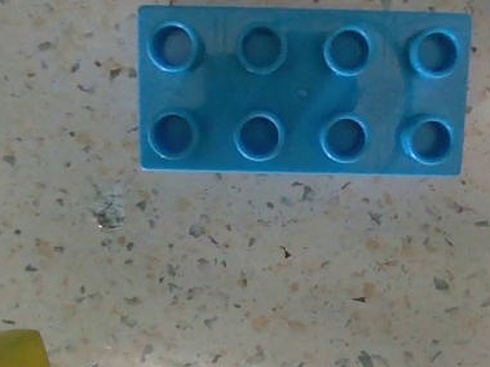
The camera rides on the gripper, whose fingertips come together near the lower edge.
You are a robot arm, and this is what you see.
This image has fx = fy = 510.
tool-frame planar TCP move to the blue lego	right: 3 millimeters and up: 40 millimeters
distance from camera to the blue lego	96 millimeters
